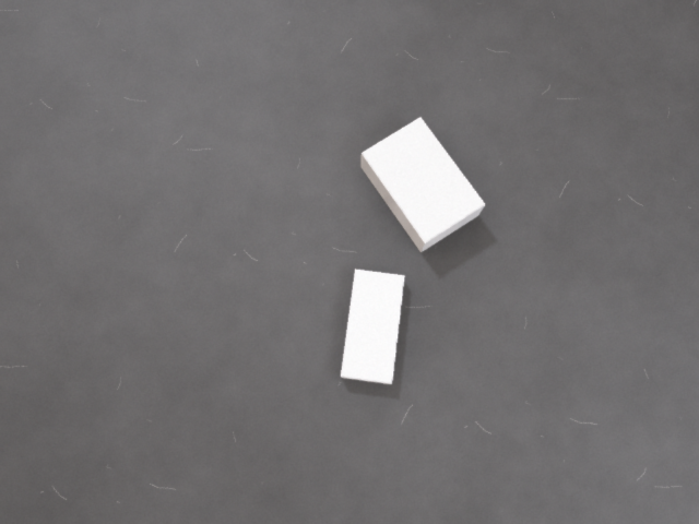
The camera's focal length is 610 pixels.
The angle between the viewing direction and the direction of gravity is 14 deg.
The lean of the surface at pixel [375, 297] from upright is 90 deg.
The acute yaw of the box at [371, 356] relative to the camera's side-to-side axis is 82 deg.
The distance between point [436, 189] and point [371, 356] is 0.110 m.
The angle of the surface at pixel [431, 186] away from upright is 90 deg.
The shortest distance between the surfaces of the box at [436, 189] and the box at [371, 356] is 0.021 m.
